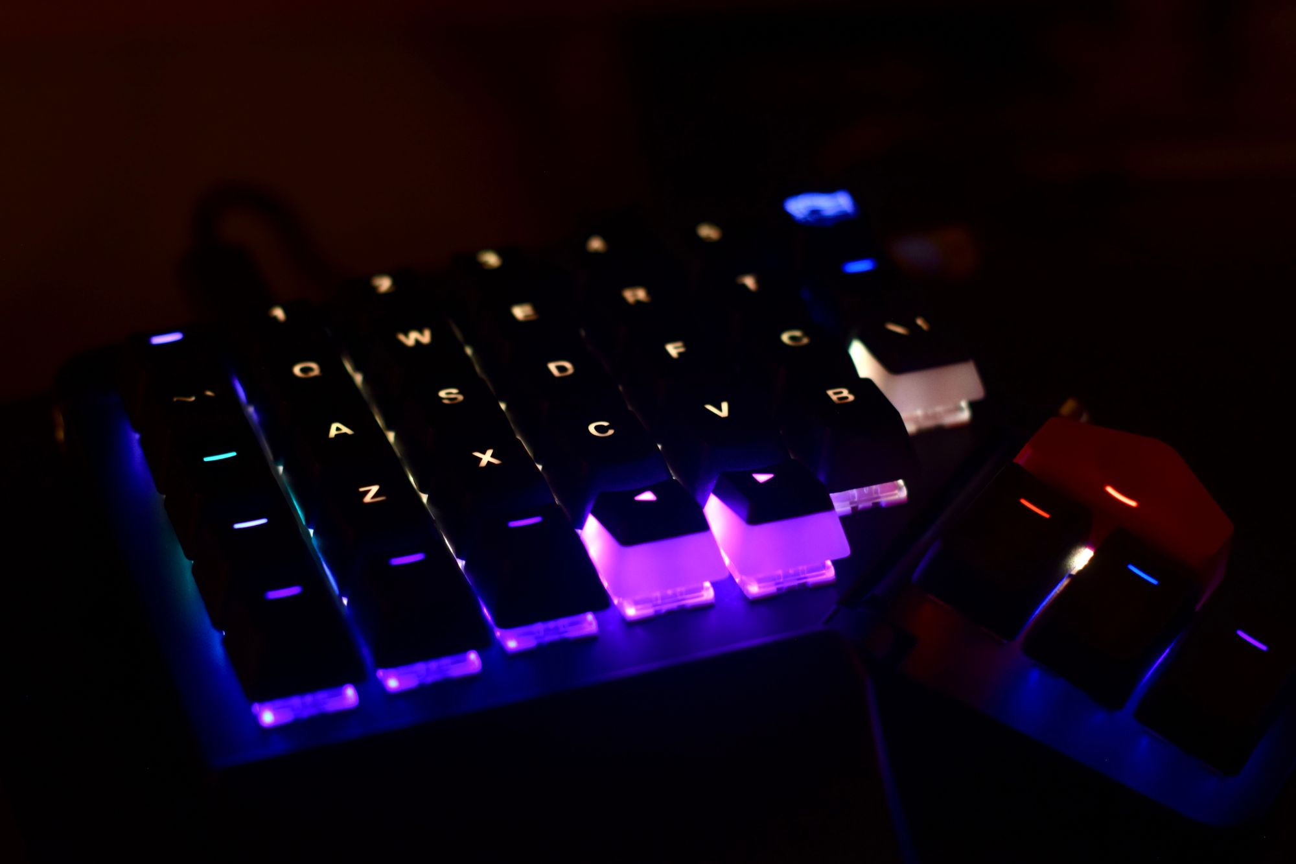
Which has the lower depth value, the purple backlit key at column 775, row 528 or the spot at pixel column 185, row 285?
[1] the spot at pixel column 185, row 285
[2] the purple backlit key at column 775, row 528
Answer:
[2] the purple backlit key at column 775, row 528
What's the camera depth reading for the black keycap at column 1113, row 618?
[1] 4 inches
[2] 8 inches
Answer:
[2] 8 inches
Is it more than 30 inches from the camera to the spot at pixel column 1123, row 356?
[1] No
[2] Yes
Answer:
[1] No
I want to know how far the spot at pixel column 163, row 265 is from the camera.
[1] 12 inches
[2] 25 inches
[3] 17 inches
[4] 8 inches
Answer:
[1] 12 inches
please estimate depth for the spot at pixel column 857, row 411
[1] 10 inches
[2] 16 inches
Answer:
[1] 10 inches
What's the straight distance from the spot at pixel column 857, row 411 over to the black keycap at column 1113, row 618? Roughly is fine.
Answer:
2 inches
